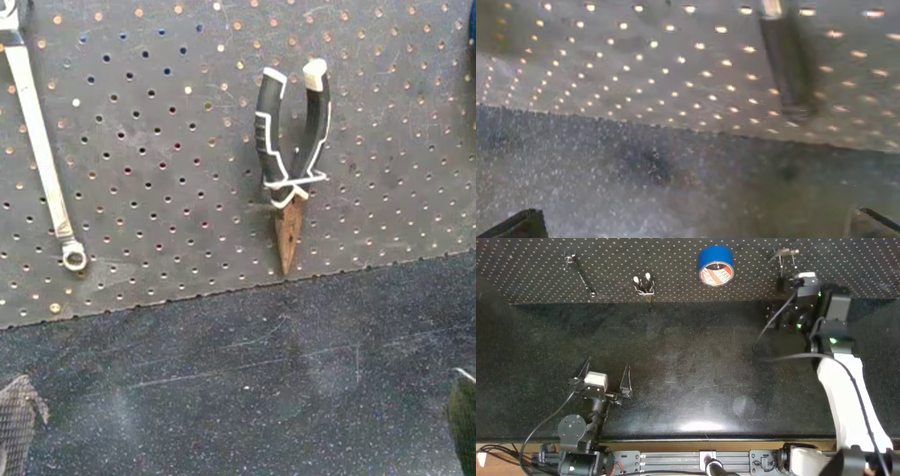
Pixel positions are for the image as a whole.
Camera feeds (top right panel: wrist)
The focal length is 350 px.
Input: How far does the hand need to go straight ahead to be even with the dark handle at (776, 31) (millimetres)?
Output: approximately 81 mm
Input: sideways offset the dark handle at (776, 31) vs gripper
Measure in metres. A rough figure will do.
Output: 0.03 m to the right
